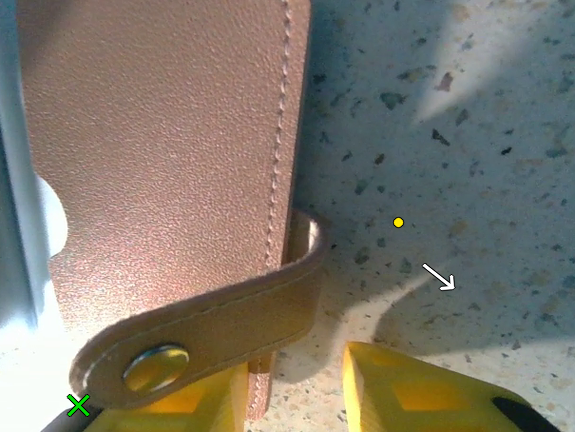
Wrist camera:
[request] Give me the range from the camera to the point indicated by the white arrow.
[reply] About 82mm
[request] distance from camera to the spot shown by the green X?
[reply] About 61mm
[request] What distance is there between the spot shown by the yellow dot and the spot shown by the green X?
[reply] About 69mm
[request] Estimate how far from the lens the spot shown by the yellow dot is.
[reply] About 80mm
